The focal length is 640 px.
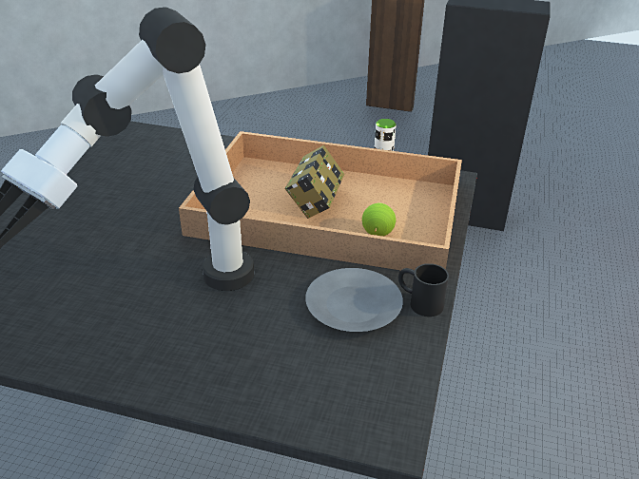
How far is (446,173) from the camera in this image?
1.664m

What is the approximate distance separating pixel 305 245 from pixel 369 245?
0.470 feet

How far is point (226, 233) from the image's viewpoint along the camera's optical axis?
126.6 cm

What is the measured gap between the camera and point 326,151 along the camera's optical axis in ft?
5.266

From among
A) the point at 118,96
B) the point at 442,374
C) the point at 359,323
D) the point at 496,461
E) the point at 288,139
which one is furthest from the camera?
the point at 442,374

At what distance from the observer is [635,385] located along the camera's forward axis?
226.1 cm

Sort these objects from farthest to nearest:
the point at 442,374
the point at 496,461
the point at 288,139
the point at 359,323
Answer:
the point at 442,374 → the point at 496,461 → the point at 288,139 → the point at 359,323

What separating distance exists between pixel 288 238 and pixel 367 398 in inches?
17.50

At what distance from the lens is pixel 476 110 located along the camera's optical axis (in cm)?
274.1

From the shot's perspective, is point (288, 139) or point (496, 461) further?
point (496, 461)

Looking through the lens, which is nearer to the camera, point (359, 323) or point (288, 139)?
point (359, 323)

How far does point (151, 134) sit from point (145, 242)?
551 millimetres

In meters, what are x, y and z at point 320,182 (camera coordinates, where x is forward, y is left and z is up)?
(1.522, -0.004, 0.136)

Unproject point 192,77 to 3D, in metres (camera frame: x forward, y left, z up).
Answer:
(1.064, 0.209, 0.267)

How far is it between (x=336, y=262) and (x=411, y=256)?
0.545 ft

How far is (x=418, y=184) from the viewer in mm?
1679

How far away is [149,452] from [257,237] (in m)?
0.978

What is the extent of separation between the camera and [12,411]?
215.7 cm

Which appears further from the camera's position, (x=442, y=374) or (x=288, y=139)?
(x=442, y=374)

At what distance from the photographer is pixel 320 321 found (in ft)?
4.018

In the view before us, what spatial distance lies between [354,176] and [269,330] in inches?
24.27

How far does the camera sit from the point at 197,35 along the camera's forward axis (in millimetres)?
1017

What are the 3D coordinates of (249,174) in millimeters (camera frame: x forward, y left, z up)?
(1712, 185, 173)
